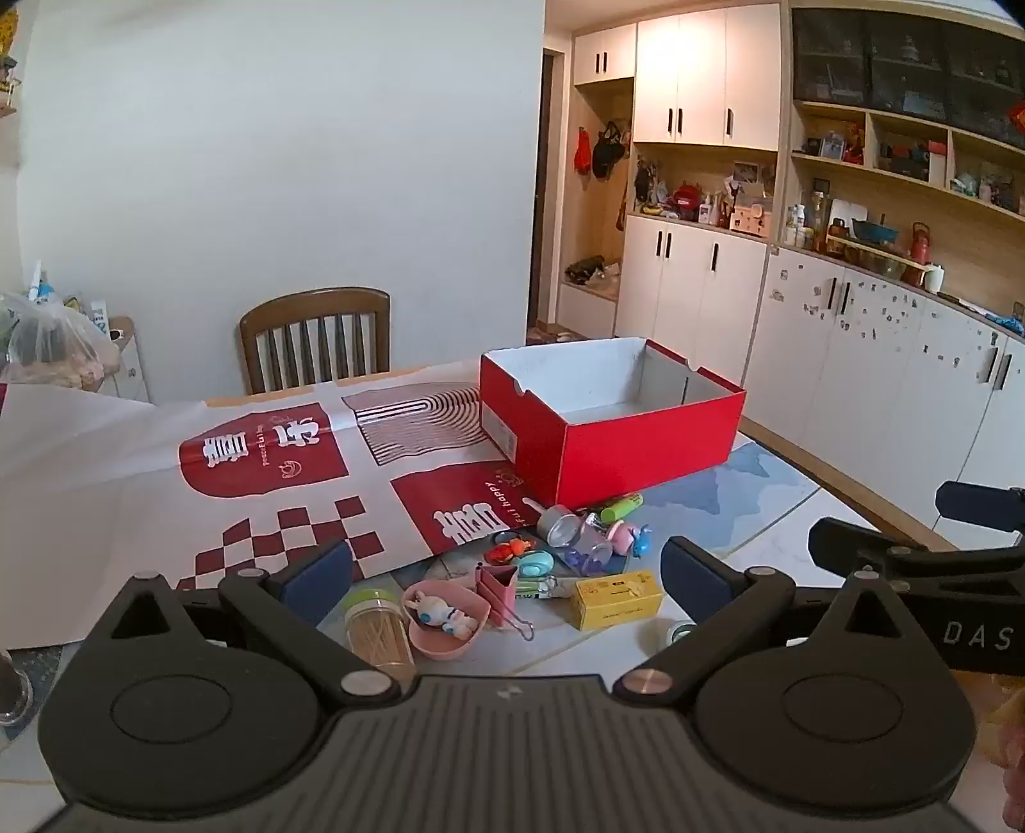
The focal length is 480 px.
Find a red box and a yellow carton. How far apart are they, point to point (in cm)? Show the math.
Red box: pixel (603, 437), depth ≈ 47.5 cm
Yellow carton: pixel (610, 600), depth ≈ 36.2 cm
Difference in the image plane ≈ 12.9 cm
Depth difference = 47.5 - 36.2 = 11.3 cm
Total distance = sqrt(difference in the image plane^2 + depth difference^2) = sqrt(12.9^2 + 11.3^2) = 17.1 cm
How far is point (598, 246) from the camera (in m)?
3.359
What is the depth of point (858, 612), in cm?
7.3
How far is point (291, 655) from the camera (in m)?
0.064
